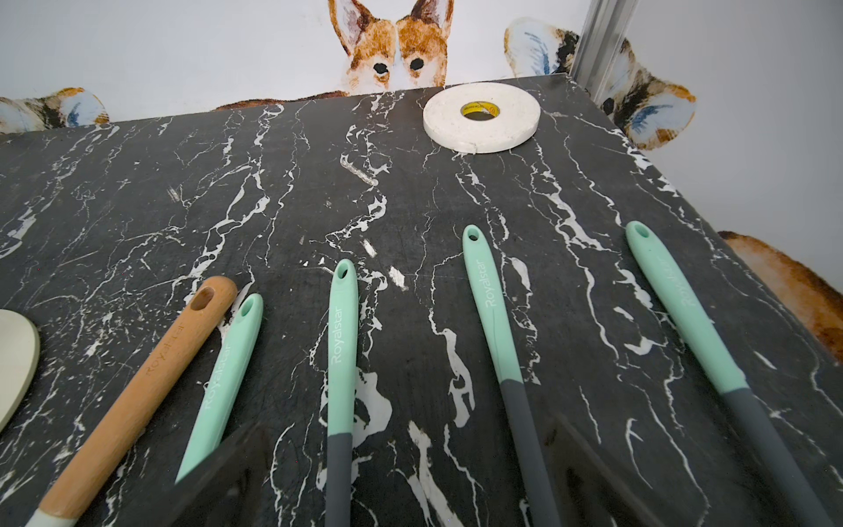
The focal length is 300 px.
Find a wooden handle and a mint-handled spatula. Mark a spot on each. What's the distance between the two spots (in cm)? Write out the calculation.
Wooden handle: at (80, 481), depth ≈ 13.5 cm
Mint-handled spatula: at (660, 268), depth ≈ 18.4 cm
Gap across the image ≈ 32.1 cm
Depth gap = 18.4 − 13.5 = 4.9 cm
Straight-line distance = √(gap across the image² + depth gap²) = √(32.1² + 4.9²) = 32.5 cm
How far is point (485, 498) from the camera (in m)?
0.133
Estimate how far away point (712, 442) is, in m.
0.140
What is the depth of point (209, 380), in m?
0.160
